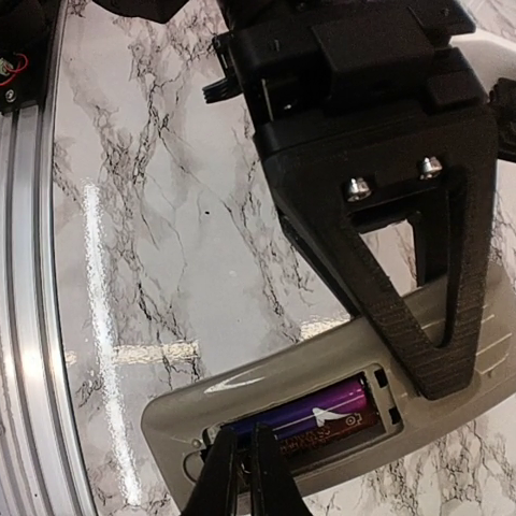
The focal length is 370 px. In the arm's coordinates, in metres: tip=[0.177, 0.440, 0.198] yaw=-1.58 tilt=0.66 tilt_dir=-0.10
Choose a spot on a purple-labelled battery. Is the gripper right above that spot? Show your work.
Purple-labelled battery: at (290, 419)
Spot straight below the gripper: (243, 440)
Error right in the picture ~ 0.014 m
Error up in the picture ~ 0.004 m
Picture right, in the arm's axes = (cos(yaw), sin(yaw)) = (cos(-1.58), sin(-1.58)) = (-0.009, -1.000)
Picture up, in the arm's axes = (-sin(yaw), cos(yaw)) = (1.000, -0.009)
Move = error right * picture right + error up * picture up = 0.014 * (-0.009, -1.000) + 0.004 * (1.000, -0.009) = (0.004, -0.014) m
Goal = tip + move = (0.177, 0.440) + (0.004, -0.014) = (0.181, 0.426) m
Length of the move = sqrt(0.004**2 + (-0.014)**2) = 0.015 m
Lined up (within 0.02 m)? 0.015 < 0.02, so yes
